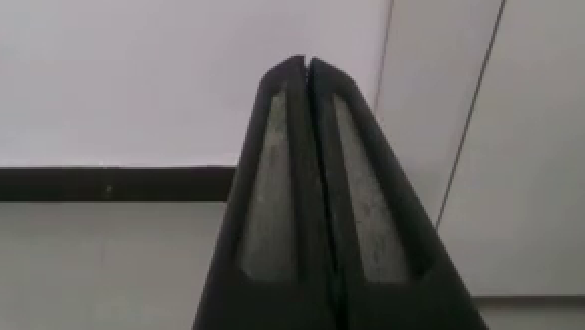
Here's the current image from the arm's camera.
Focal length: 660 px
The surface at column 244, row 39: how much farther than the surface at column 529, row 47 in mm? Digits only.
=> 239
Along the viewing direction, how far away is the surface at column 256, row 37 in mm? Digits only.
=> 676
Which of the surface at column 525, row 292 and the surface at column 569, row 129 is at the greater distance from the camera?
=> surface at column 525, row 292
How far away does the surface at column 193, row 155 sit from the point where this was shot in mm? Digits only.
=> 779
